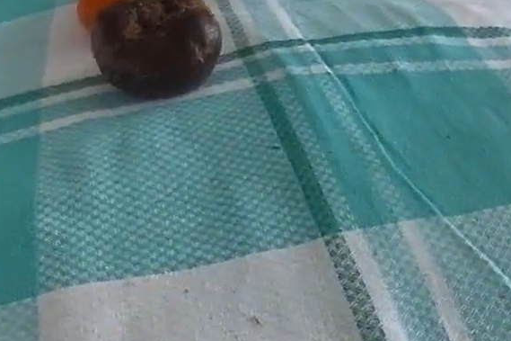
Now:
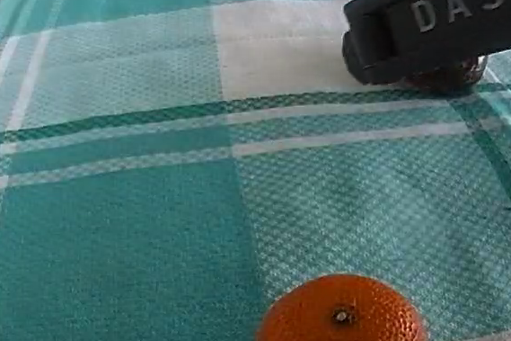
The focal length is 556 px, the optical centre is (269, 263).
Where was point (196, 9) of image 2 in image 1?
[42, 12]
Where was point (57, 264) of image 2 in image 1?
out of view
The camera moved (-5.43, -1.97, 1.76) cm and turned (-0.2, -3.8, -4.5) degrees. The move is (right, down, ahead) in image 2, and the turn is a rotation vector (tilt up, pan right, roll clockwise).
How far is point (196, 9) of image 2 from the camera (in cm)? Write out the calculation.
Match in image 1: (42, 12)
Lens distortion: too large to triangulate
Estimated depth ≈ 22.9 cm
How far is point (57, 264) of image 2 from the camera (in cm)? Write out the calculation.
Match in image 1: out of view, so can't triangulate
Estimated depth ≈ 14.3 cm
